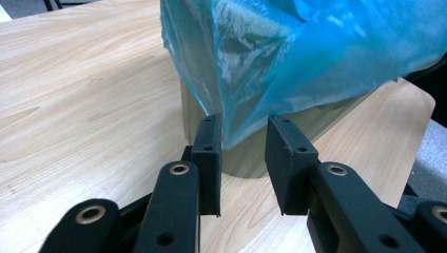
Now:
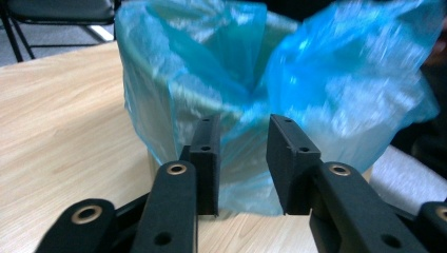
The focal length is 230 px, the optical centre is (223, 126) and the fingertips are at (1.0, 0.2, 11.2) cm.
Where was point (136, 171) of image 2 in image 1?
[169, 123]
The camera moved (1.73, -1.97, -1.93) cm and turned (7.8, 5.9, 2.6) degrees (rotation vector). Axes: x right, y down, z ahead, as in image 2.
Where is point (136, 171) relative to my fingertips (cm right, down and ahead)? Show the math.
Match in image 1: (169, 123)
Lens distortion: small
Corrected for the turn = (169, 123) rotated by (-7.8, -5.9, -2.6) degrees = (143, 158)
Disparity in y = 158 - 171 = -13 px
Pixels from centre = 158 - 126 = 32 px
Depth = (focal length * move down - pixels from centre * move ahead) / disparity = (230 * (-1.97) - 32 * (-1.93)) / (-13) = (-453.1 - (-61.76)) / (-13) = -391.34 / (-13) = 30.1 cm
Right of the camera = (x - centre x) * depth / focal length = (136 - 223) * 30.1 / 230 = -11.4 cm
Down from the camera = (y - centre y) * depth / focal length = (171 - 126) * 30.1 / 230 = 5.9 cm
From the fingertips = (right, down, depth) - fingertips = (-11.4, 5.9, 30.1) - (1.0, 0.2, 11.2) = (-12.4, 5.7, 18.9) cm
Between the fingers? no
